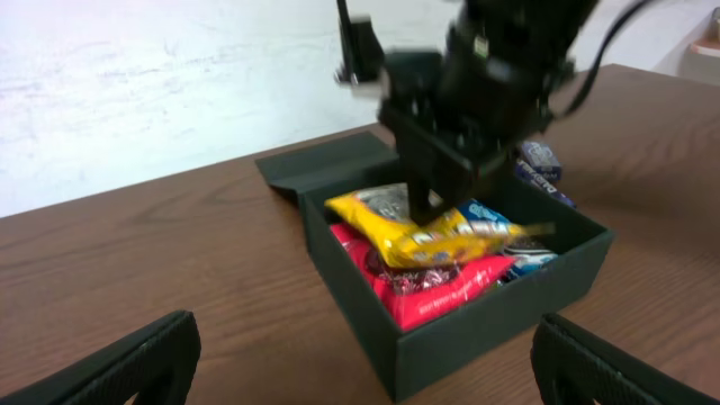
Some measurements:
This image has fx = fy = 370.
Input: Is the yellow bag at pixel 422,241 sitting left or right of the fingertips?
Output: right
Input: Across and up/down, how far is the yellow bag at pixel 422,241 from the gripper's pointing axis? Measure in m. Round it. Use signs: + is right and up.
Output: [0.04, -0.07]
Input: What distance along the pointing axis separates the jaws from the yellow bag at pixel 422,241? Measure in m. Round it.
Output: 0.16
